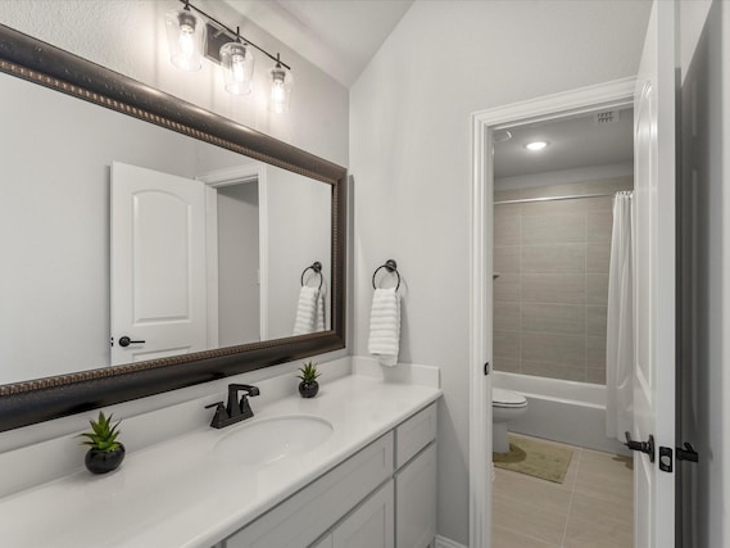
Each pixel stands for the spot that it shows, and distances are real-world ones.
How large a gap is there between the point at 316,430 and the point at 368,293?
81 centimetres

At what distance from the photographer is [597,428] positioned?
2.89 m

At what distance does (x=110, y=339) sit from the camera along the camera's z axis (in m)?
1.18

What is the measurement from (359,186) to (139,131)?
1089 mm

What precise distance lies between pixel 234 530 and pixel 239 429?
1.77 feet

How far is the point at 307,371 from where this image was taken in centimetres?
175

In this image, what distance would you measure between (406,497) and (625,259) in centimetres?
243

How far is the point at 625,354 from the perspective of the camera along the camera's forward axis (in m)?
2.79

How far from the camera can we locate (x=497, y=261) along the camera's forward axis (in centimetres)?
381

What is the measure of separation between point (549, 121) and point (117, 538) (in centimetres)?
191

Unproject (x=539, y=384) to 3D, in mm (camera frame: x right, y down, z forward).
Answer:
(1570, 989, 3405)

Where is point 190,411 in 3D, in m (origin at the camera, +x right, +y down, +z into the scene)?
(-0.59, 0.47, 1.35)

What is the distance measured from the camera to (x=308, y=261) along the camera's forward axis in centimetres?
191

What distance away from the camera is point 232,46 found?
145 cm

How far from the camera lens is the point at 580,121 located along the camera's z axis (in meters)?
2.37

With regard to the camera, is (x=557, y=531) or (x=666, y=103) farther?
(x=557, y=531)

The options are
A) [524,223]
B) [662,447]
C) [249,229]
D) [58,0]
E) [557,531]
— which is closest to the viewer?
[662,447]

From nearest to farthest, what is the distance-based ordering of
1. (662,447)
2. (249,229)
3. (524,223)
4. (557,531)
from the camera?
1. (662,447)
2. (249,229)
3. (557,531)
4. (524,223)

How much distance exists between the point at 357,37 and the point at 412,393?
5.67 ft

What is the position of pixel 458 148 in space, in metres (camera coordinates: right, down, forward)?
(0.44, -0.58, 1.78)

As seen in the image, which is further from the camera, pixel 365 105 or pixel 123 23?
pixel 365 105

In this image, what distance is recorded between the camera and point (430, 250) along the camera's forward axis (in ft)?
6.09

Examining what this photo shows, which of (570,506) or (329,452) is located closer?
(329,452)
